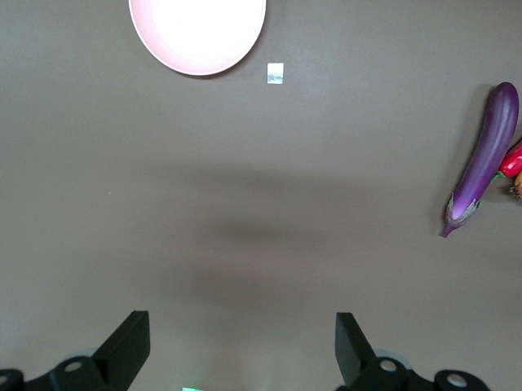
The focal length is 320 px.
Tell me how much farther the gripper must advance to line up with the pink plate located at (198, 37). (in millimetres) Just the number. 339
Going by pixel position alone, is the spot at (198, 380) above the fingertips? no
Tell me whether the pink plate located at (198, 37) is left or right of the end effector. left
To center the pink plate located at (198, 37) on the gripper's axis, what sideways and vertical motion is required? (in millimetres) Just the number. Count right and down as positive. -89, -280
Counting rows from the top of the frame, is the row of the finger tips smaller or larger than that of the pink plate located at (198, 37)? larger
